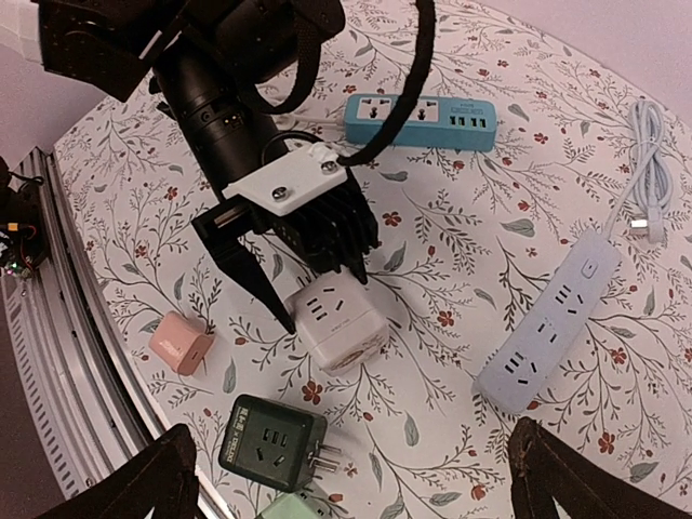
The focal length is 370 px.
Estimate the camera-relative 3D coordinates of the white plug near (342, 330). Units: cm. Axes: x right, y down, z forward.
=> (-0.4, 4.8, 24.1)
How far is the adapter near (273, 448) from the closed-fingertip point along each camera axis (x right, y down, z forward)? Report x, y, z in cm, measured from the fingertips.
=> (-4.9, 7.0, 11.9)
